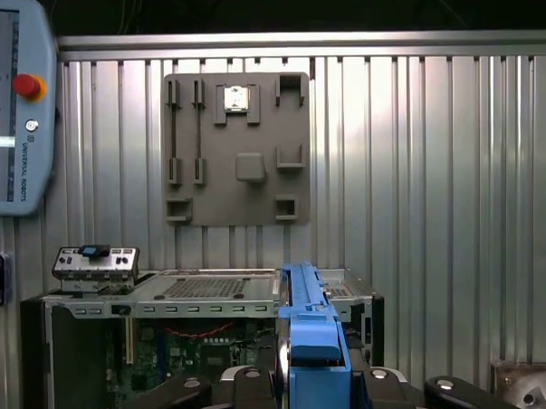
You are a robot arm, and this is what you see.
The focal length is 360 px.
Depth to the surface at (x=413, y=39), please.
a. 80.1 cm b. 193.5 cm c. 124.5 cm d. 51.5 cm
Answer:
d
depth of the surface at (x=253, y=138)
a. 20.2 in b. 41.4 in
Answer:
a
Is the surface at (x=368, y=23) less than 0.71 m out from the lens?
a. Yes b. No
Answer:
b
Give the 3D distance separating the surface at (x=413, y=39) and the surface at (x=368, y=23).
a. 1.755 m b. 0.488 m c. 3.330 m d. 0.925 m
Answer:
d
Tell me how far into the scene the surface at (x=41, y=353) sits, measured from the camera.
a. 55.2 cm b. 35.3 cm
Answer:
b
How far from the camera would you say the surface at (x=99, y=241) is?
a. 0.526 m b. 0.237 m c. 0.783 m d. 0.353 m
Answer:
a
